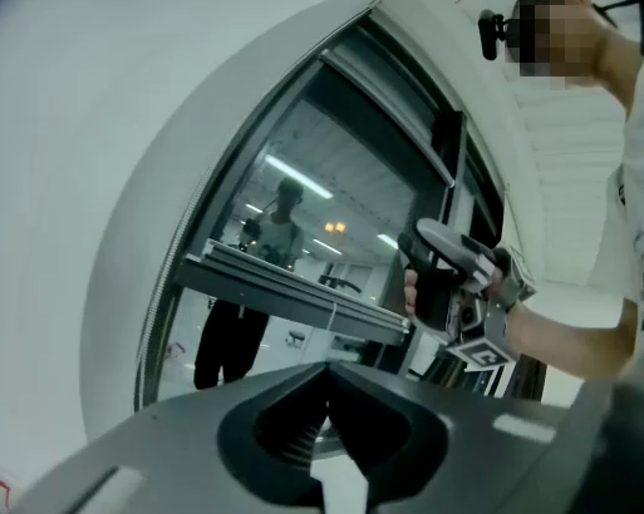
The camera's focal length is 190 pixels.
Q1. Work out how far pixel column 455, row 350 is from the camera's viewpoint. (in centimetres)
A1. 17.4 cm

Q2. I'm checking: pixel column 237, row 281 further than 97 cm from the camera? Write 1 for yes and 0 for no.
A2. 0

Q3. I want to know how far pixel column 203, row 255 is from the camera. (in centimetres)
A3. 37.1 cm

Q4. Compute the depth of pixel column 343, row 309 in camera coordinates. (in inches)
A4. 21.0 in

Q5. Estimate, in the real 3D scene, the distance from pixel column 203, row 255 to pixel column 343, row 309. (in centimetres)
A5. 38.9 cm

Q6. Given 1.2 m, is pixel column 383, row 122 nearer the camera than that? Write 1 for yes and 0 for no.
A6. 1

